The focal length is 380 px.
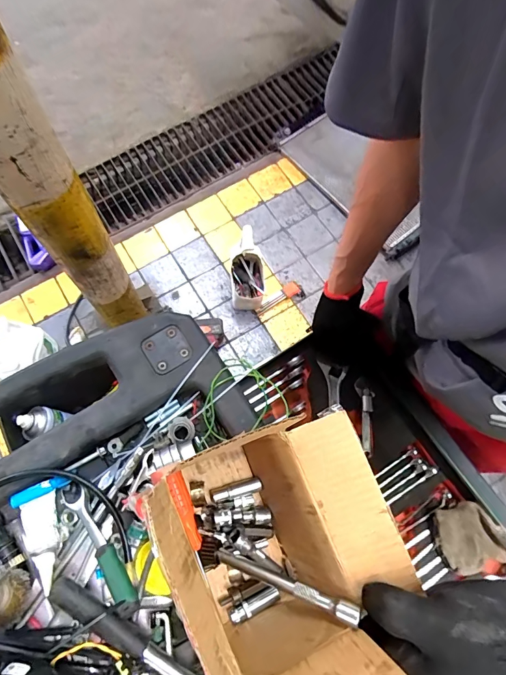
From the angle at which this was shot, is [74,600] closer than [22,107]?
Yes

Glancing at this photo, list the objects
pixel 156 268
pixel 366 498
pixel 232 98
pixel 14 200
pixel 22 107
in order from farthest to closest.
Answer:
pixel 232 98
pixel 156 268
pixel 14 200
pixel 22 107
pixel 366 498

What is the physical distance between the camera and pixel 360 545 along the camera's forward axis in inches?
11.56

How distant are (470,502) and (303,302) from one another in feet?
3.38

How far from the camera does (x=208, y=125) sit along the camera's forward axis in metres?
1.92

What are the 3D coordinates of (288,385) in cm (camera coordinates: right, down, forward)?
(6.1, 8.8, 69.5)

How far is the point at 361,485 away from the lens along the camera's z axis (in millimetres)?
296

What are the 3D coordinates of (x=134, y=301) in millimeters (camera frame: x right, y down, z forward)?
(-384, -112, 1206)

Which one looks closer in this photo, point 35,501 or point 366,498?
point 366,498

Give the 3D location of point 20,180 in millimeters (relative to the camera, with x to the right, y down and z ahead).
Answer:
(-388, -259, 626)

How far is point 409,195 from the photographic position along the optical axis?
52.7 centimetres

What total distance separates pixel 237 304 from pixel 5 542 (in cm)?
116.5

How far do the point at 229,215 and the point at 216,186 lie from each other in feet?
0.57

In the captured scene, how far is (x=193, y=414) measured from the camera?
17.42 inches

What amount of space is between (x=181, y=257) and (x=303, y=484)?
1421 mm

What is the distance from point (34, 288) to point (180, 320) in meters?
1.38

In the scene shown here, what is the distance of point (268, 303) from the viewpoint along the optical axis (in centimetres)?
153.4

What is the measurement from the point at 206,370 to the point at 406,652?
0.989ft

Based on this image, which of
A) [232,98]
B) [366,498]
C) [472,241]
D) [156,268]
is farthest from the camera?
[232,98]

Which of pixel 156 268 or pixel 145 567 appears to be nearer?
pixel 145 567

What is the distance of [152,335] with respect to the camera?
17.79 inches

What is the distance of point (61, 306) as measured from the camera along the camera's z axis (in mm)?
1630

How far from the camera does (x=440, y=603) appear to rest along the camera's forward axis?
0.25 meters
